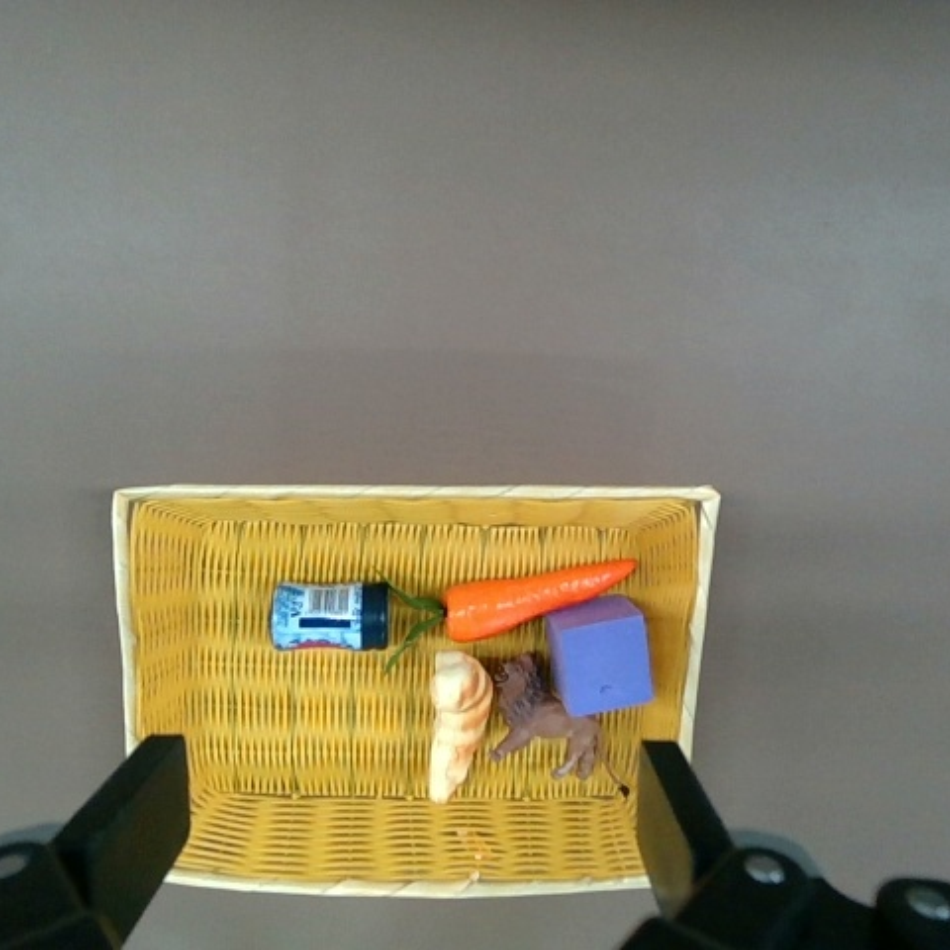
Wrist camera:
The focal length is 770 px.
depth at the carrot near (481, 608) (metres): 0.531
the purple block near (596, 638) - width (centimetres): 6.2
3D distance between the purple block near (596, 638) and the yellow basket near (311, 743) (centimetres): 23.4
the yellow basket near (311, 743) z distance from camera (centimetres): 57.5
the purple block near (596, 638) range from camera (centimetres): 50.9
